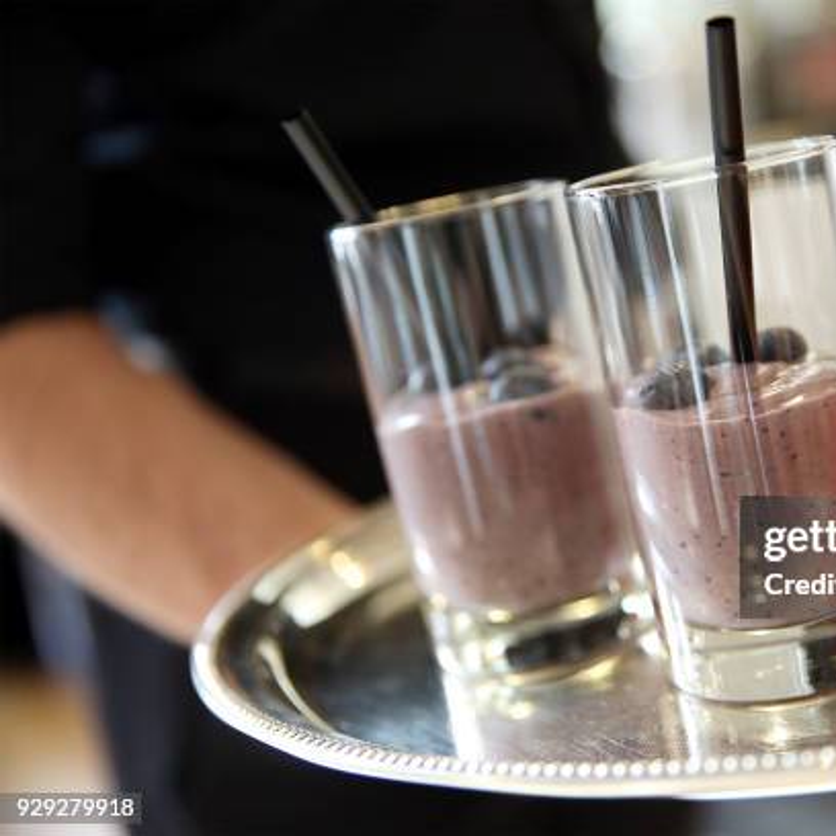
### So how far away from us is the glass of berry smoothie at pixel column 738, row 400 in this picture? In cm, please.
About 48 cm.

